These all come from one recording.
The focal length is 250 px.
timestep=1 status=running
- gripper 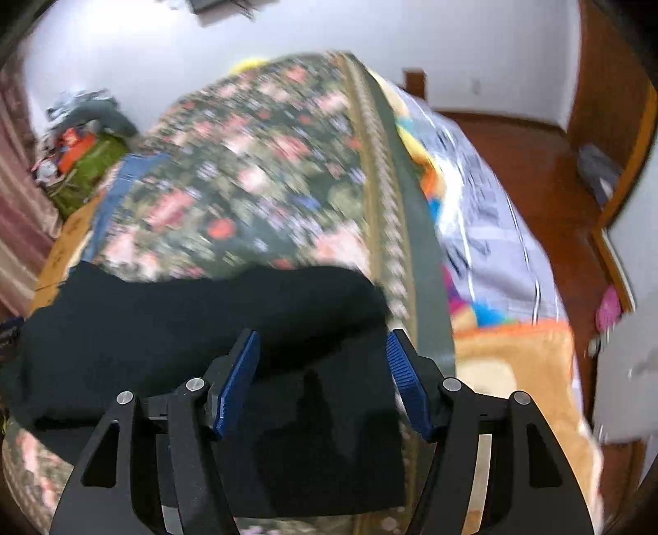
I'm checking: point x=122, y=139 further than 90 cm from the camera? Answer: Yes
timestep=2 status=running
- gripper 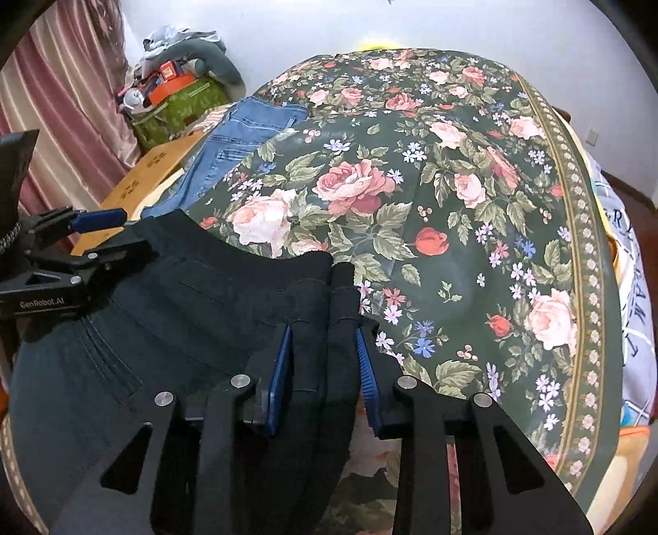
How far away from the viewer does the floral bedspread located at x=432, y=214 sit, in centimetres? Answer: 19
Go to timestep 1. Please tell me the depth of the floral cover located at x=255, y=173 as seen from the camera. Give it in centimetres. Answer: 29
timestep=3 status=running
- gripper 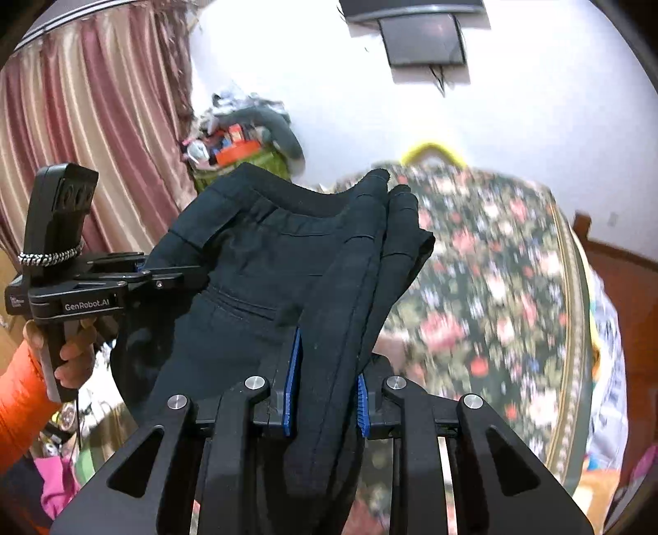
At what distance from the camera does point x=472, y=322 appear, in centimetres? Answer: 31
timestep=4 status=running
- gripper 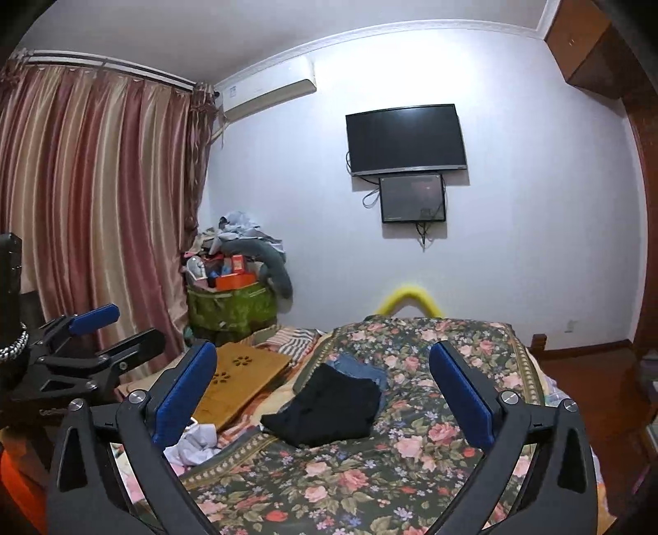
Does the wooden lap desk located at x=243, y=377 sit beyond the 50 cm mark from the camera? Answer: Yes
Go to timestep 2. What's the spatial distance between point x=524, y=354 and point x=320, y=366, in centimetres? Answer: 16
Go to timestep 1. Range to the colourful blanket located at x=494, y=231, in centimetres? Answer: 23
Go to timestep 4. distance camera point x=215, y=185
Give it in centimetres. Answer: 211
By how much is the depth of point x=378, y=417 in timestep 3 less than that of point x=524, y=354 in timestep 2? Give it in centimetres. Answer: 8
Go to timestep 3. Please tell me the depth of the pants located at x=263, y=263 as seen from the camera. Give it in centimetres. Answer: 20
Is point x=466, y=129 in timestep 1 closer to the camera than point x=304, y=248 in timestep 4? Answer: Yes
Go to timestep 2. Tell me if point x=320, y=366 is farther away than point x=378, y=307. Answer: No
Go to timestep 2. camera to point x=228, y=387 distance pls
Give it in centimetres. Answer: 7
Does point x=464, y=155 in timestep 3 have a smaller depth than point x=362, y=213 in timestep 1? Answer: No
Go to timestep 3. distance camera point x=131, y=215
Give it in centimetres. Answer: 127
